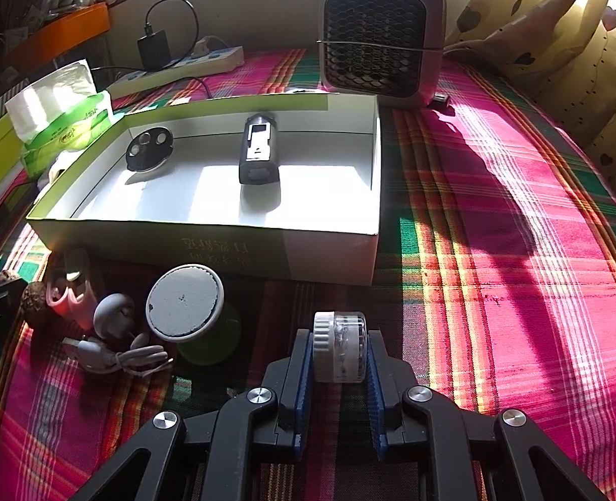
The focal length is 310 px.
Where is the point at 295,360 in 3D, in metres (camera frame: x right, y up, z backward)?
(-0.004, -0.035, -0.096)

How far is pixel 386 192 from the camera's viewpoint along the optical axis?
0.188 meters

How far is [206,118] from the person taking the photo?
24.3cm

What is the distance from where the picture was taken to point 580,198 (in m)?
0.175

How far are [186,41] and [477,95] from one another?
565 millimetres

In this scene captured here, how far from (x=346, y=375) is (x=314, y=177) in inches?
5.24

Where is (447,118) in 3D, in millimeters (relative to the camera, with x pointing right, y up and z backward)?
(131, 128, -257)

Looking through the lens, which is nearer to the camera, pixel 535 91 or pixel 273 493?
pixel 273 493

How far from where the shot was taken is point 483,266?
145 mm

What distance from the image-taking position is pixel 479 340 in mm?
119

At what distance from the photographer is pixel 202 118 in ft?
0.801

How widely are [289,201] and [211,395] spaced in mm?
117

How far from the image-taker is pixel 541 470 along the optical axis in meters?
0.043

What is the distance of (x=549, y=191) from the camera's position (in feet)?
0.599

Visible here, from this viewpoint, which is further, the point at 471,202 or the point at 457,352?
the point at 471,202

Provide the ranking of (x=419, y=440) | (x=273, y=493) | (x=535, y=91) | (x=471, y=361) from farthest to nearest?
(x=535, y=91), (x=471, y=361), (x=273, y=493), (x=419, y=440)

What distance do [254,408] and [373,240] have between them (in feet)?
0.246
